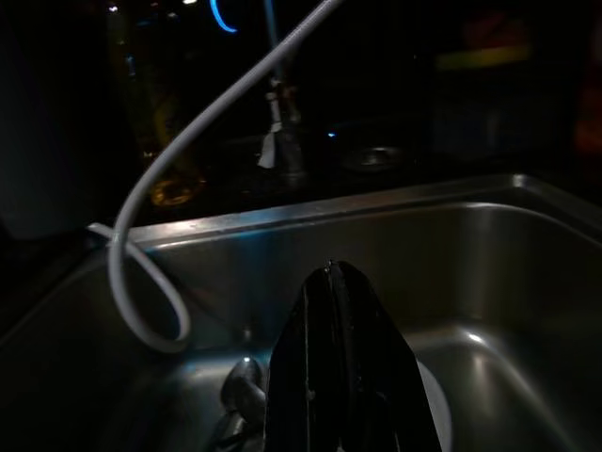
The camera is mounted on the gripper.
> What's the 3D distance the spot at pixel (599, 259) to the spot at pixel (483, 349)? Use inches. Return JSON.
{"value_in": 6.7}
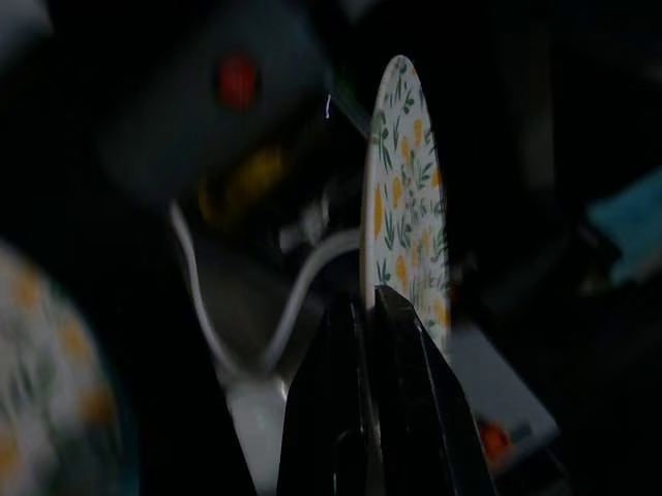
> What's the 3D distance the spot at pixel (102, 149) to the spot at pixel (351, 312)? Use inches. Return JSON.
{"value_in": 15.7}
